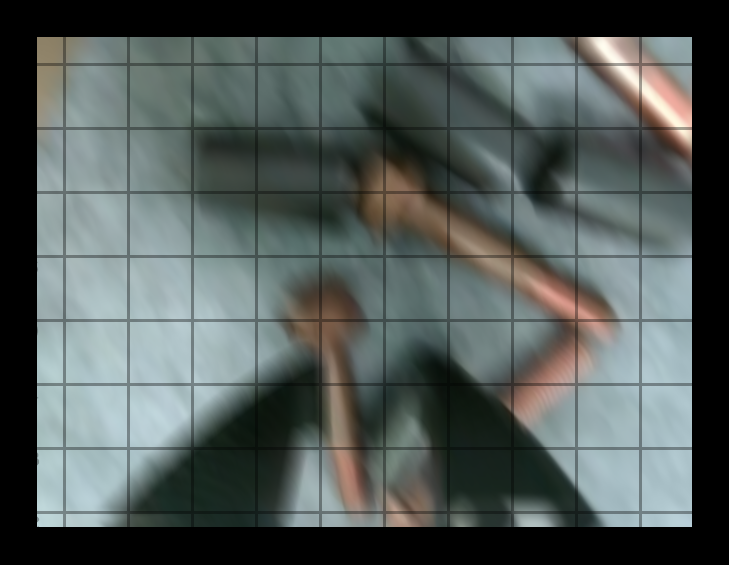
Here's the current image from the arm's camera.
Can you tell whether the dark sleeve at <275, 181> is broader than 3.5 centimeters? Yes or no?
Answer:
No.
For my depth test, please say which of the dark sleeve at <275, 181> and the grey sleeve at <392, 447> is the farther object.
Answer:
The grey sleeve.
